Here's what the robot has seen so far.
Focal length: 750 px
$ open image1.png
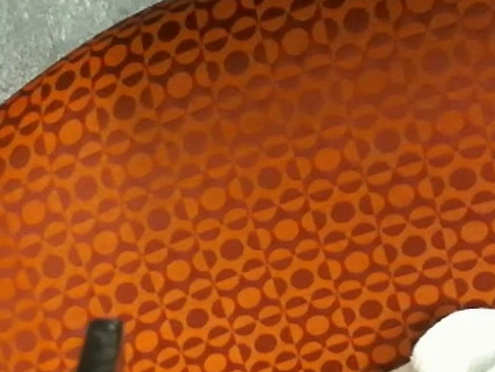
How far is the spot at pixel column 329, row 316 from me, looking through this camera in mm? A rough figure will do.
401 mm

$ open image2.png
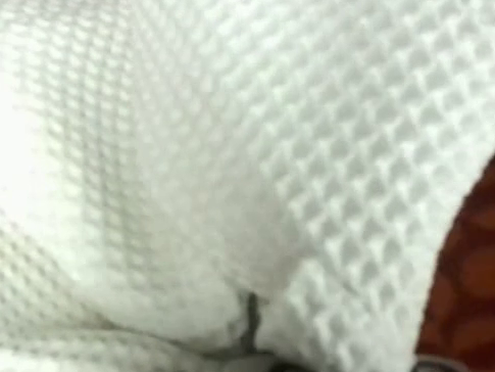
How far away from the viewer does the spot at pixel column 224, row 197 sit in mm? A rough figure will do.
138 mm

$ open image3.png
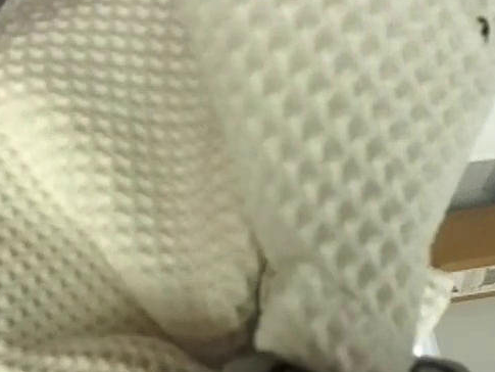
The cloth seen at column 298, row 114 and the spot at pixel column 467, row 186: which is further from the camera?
the spot at pixel column 467, row 186

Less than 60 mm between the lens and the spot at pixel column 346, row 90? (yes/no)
no

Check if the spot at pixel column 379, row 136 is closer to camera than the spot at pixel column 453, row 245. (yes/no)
yes

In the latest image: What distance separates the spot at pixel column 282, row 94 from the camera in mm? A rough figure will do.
133 mm

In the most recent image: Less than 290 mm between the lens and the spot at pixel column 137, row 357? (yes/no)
yes

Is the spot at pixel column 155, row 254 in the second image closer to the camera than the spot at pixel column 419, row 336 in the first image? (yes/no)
yes

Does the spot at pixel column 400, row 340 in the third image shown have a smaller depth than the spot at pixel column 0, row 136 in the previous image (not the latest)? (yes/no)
yes

